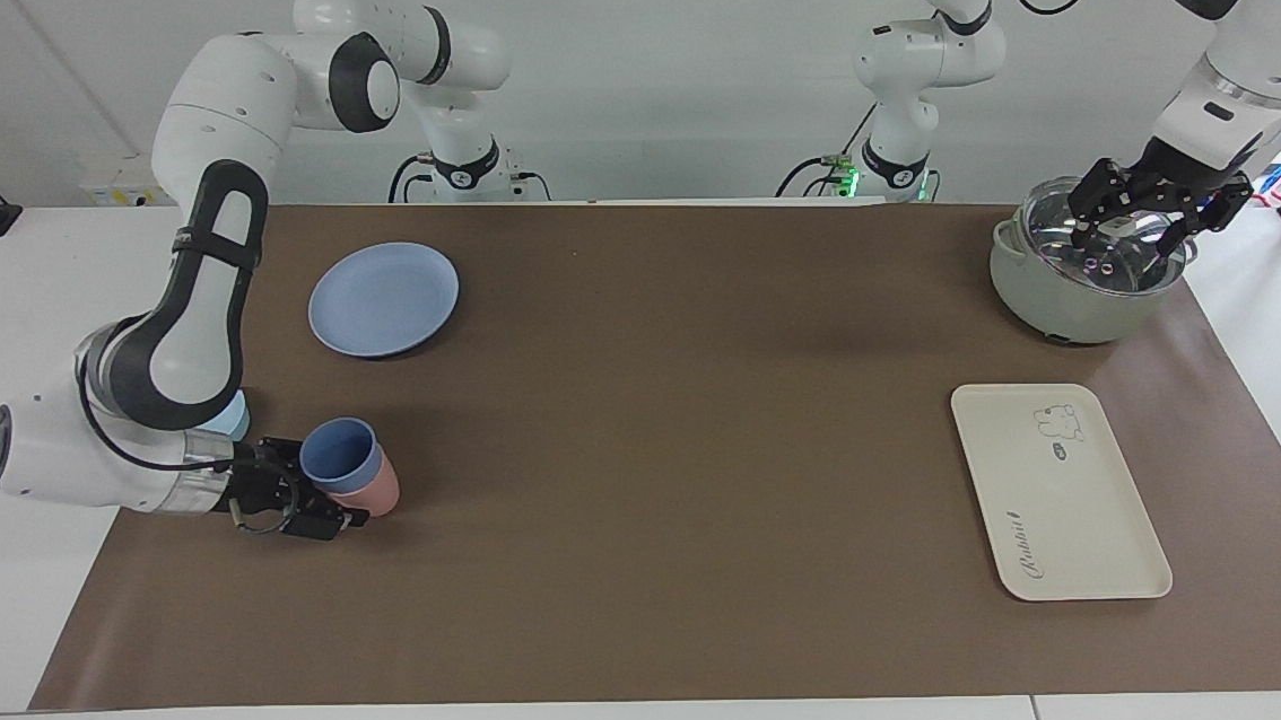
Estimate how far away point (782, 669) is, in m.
0.805
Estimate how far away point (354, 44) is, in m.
0.814
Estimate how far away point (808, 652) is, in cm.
81.8
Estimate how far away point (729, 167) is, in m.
1.983
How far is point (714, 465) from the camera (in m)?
0.954
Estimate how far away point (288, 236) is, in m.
1.188
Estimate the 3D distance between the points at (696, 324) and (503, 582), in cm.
47.1
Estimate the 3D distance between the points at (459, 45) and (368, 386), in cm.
53.0
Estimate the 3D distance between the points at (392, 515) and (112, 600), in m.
0.328
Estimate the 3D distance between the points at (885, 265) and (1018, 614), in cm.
56.9
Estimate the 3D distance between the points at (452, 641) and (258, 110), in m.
0.625
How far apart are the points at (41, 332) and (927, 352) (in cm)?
135.3
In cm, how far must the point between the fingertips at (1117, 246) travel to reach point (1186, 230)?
6.0
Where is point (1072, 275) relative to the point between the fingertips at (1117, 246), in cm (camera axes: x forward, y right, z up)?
26.1, 9.8, -0.7
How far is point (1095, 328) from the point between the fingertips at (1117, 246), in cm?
33.0
